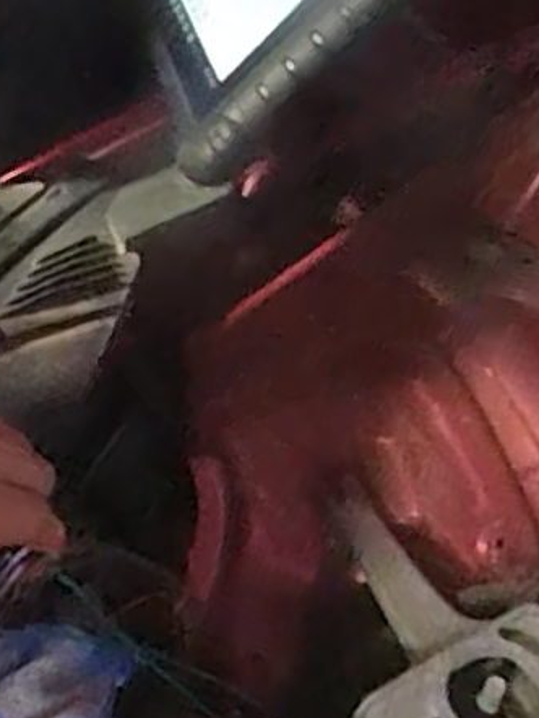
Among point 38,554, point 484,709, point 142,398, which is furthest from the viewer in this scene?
point 142,398

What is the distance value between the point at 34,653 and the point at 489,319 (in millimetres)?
336

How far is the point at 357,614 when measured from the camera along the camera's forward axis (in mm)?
603

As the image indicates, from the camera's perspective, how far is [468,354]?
0.613 m

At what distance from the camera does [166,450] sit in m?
0.575

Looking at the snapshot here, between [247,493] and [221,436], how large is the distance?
42 millimetres

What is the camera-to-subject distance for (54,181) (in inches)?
19.58

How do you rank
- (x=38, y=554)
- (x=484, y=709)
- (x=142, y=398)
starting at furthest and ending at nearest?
(x=142, y=398) → (x=484, y=709) → (x=38, y=554)

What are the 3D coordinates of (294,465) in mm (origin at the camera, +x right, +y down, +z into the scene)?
(16, 66, 592)

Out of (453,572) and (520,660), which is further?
(453,572)

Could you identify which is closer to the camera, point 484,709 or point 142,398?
point 484,709

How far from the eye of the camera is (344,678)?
596 mm

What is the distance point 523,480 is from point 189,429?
224mm

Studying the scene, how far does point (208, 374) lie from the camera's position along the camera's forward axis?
558 mm

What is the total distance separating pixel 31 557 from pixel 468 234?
13.18 inches

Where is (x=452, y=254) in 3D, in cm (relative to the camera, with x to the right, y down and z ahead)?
(11.3, -6.5, 58.9)

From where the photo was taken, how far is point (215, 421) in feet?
1.869

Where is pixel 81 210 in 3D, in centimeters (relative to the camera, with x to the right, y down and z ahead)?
(-9.6, -7.6, 48.9)

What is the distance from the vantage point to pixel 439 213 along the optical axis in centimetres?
58.5

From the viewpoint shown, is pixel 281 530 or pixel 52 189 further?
pixel 281 530

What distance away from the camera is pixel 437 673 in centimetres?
49.4

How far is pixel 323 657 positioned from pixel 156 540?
0.419ft

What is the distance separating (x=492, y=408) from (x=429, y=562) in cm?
10.7
